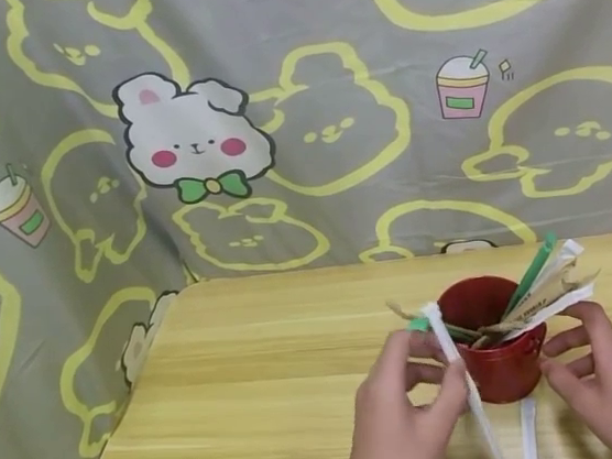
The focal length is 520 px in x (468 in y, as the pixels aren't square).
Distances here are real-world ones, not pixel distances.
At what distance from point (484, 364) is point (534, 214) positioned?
9.13 inches

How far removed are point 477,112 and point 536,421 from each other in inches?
13.64

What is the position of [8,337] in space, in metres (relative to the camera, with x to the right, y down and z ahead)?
(-0.283, 0.114, 0.553)

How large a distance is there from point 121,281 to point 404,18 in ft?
1.61

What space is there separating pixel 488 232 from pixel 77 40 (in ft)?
1.70

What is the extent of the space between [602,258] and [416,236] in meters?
0.23

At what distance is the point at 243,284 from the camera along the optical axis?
0.77 meters

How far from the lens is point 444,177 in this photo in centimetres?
60.0

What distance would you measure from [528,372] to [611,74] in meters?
0.33

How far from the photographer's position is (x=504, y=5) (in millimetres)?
439

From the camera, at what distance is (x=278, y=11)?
19.10 inches

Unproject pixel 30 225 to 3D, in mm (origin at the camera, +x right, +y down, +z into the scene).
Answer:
(-265, -6, 550)

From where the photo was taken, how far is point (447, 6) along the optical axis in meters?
0.46

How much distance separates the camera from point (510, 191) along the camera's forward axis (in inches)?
23.53

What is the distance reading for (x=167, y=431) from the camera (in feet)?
2.07

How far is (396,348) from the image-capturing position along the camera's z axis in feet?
1.23

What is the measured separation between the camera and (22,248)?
21.46 inches

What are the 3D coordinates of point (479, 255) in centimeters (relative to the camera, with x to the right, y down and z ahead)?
(22.6, 3.8, 65.5)
